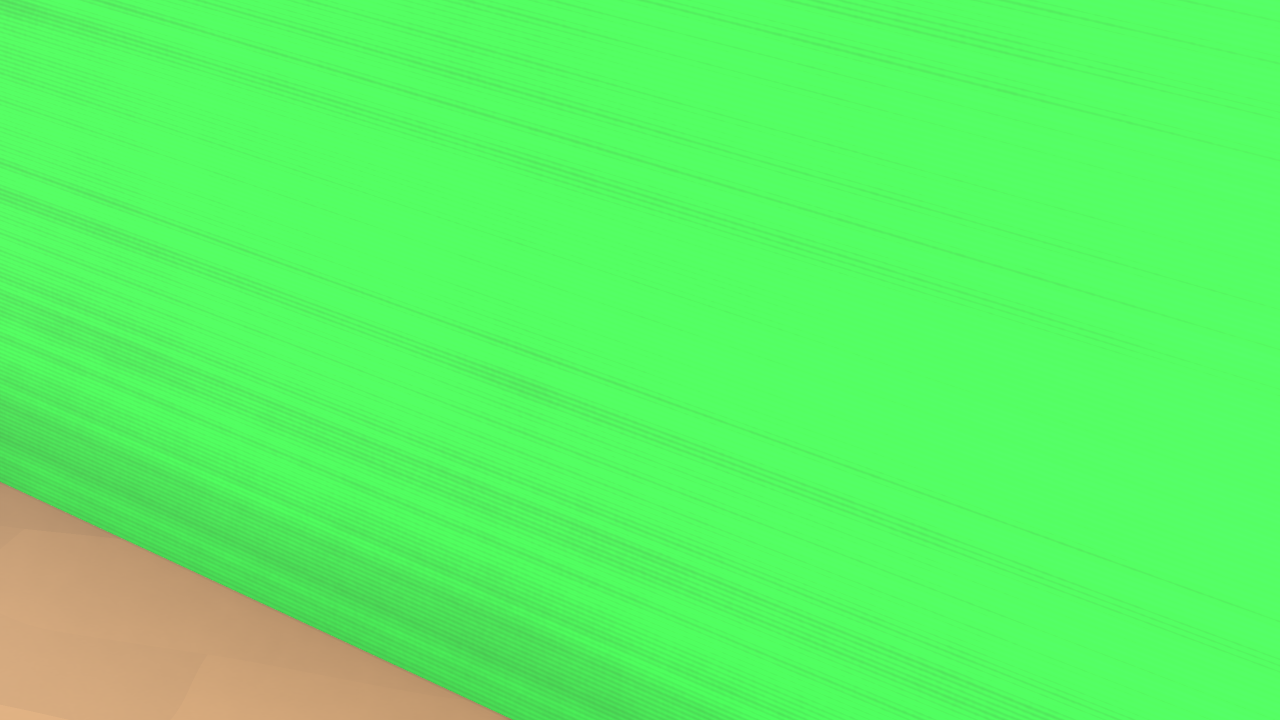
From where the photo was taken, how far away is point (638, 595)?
0.388 m

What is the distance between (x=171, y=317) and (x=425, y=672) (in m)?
0.062

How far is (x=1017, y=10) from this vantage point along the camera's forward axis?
32.7 cm

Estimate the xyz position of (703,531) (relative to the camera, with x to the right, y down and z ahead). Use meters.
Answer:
(0.007, 0.020, 0.377)

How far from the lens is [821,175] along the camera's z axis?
1.152 ft

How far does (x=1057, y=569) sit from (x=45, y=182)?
0.176 m

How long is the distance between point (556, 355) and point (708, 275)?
29mm

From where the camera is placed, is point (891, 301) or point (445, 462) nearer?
point (891, 301)

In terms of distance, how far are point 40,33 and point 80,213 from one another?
0.083ft

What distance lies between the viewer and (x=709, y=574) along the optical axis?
1.241 feet

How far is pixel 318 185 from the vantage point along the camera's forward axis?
41.1cm

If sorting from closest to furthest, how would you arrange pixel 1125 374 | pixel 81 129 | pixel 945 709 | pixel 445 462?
pixel 1125 374
pixel 945 709
pixel 445 462
pixel 81 129

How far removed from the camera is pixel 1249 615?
32.5 cm

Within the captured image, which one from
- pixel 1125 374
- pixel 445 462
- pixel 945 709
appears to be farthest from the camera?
pixel 445 462

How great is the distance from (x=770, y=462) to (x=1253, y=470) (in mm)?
65

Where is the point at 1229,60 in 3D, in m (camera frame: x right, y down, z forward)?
(0.057, -0.029, 0.311)

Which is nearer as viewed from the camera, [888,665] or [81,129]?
[888,665]

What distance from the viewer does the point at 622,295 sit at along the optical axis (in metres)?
0.377

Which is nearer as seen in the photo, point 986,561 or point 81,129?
point 986,561

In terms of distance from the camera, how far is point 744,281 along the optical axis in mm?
363

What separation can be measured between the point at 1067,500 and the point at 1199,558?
0.017 metres

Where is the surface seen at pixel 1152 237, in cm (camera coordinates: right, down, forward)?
(5.1, -1.2, 32.2)

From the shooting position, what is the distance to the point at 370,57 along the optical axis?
0.398 m
